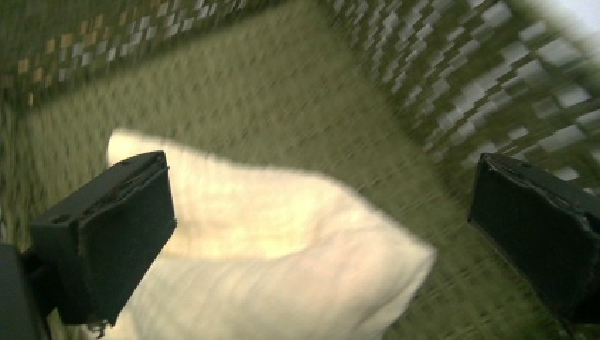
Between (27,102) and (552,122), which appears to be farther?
(27,102)

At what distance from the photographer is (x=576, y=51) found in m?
0.10

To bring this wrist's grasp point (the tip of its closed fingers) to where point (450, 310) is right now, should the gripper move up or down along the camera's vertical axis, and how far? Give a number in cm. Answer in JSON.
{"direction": "down", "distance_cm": 7.5}

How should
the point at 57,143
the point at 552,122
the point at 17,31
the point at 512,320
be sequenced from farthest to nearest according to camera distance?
the point at 57,143
the point at 17,31
the point at 512,320
the point at 552,122

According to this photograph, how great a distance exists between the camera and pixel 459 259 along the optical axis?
0.18 m

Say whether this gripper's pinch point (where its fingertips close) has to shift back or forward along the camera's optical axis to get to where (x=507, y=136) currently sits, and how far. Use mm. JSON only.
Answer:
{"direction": "forward", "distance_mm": 27}

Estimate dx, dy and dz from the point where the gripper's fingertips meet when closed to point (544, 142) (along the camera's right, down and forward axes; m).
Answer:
(0.089, -0.018, 0.011)

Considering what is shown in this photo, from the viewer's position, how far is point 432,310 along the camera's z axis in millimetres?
177

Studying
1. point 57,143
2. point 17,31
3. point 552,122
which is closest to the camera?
point 552,122

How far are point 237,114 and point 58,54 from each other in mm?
137

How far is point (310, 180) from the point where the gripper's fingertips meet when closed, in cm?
8.8

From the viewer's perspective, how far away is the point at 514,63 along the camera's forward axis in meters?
0.12

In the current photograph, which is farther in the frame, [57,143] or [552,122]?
[57,143]

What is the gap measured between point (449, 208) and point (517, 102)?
87 millimetres

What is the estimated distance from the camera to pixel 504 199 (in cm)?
7.7

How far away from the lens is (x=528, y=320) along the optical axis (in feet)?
0.57

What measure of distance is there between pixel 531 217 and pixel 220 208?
0.552ft

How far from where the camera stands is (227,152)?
0.705ft

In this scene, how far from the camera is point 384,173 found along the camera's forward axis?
0.672ft

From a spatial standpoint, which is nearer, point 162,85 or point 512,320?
point 512,320

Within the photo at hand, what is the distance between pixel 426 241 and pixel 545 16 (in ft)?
0.43

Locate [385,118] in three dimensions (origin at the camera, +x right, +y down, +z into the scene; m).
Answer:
(0.062, -0.036, 0.218)

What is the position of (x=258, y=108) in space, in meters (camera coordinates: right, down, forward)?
(-0.030, -0.045, 0.226)

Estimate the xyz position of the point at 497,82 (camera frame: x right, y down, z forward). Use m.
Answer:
(0.086, -0.037, 0.131)

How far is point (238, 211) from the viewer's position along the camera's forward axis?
0.20 metres

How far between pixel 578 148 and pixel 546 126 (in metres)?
0.01

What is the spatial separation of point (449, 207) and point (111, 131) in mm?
243
